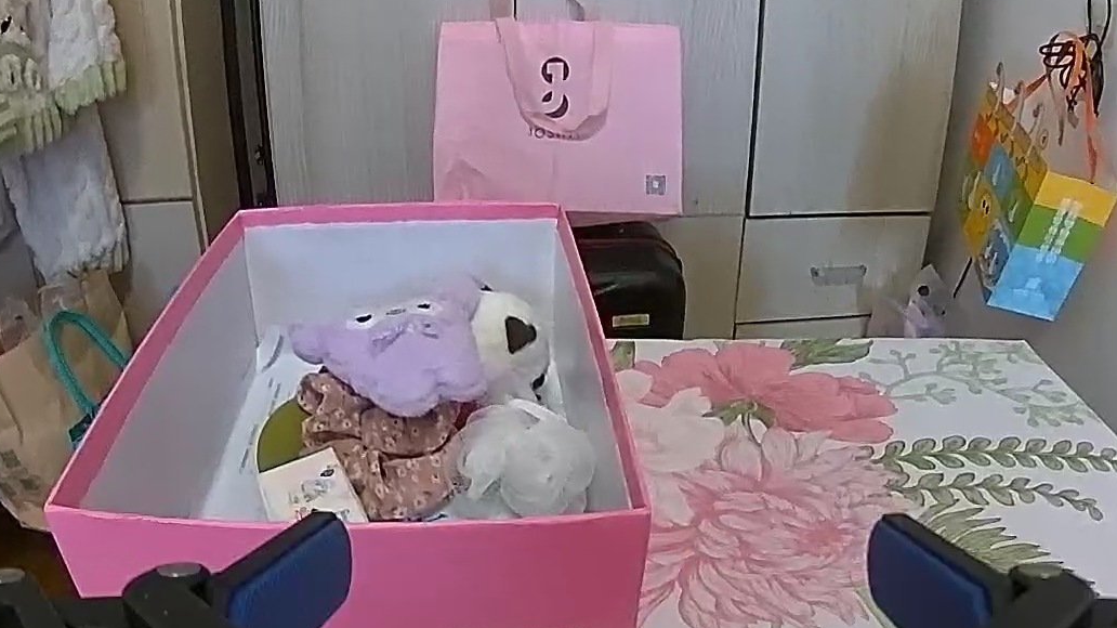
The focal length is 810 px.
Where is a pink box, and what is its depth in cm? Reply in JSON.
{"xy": [156, 486], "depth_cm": 31.1}
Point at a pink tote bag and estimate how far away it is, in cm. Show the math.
Position in the image: (547, 110)
Edges: (437, 63), (680, 63)
Size in the image = 680 - 437 = 243 px
Physical size ≈ 30.9 cm
Distance = focal length × physical size / size in the image = 810 × 30.9 / 243 = 103.0 cm
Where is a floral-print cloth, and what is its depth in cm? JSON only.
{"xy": [775, 452], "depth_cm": 45.5}
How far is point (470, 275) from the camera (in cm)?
49.0
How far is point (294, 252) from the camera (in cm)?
47.1
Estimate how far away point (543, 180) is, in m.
0.988
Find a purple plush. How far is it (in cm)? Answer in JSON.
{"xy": [408, 354], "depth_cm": 35.5}
